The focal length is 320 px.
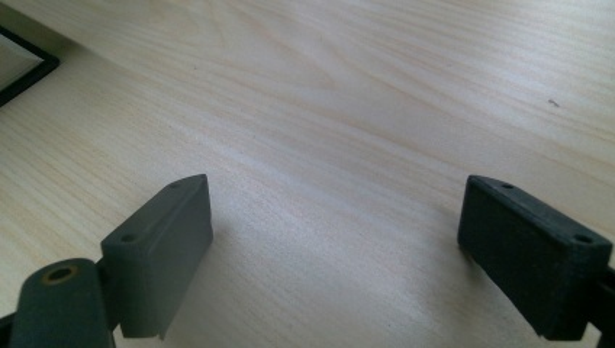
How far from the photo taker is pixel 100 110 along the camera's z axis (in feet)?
0.423

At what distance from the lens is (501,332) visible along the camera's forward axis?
0.090 metres

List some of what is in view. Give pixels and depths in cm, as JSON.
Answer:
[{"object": "table", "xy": [348, 109], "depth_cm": 12.9}]

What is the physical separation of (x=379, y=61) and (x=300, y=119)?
0.158 feet

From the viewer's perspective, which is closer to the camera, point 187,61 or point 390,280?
point 390,280

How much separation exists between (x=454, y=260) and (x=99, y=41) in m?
0.179

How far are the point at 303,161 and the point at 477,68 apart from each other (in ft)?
0.301

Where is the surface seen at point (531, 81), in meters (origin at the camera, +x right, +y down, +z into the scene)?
(0.099, -0.041, 0.136)

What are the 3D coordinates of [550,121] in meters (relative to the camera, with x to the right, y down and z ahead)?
(0.099, -0.022, 0.126)

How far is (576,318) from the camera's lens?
0.202 ft

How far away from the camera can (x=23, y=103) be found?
13.0 centimetres

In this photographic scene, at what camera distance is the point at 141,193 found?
0.111 meters

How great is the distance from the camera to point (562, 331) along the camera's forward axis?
6.3 cm

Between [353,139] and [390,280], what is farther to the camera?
[353,139]

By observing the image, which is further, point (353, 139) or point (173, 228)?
point (353, 139)

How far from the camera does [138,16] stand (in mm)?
157

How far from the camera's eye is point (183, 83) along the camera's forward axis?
13.6 cm

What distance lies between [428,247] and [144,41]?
0.153 meters
